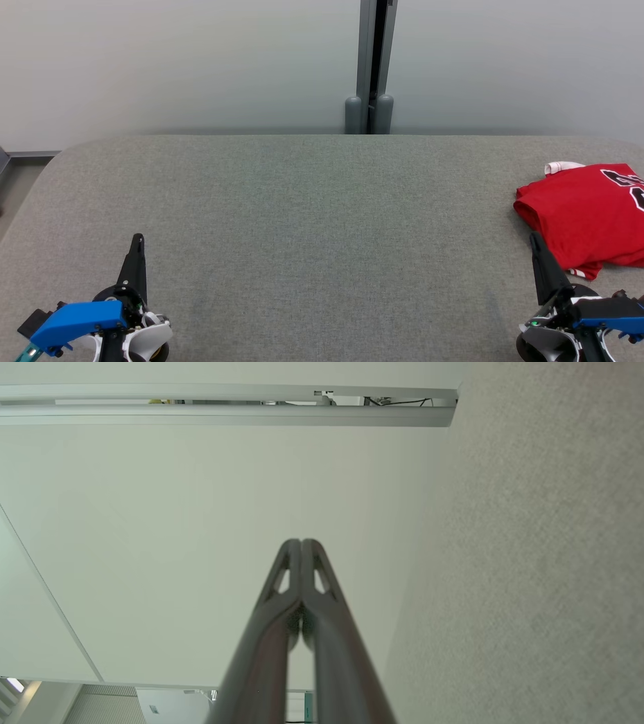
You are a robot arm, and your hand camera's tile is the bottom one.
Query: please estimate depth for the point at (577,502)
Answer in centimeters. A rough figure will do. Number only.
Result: 17
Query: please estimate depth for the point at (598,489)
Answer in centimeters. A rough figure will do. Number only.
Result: 16
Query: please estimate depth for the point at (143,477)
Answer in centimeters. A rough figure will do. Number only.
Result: 74
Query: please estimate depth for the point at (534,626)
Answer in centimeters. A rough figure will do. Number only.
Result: 20
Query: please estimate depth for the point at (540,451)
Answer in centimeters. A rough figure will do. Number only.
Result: 20
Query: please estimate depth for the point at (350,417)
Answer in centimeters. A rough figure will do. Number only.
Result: 65
